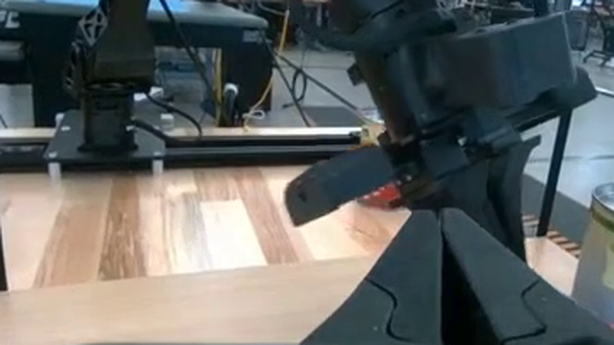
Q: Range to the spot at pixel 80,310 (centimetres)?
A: Close to 34.3 cm.
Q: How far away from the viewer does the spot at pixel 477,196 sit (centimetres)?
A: 27.5 cm, roughly.
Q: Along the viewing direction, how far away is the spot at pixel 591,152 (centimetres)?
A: 345.5 cm from the camera.
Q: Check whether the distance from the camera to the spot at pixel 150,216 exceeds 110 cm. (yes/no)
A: no
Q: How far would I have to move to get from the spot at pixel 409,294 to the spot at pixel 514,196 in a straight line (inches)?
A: Just about 9.4 in.
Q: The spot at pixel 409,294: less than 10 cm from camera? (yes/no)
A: yes
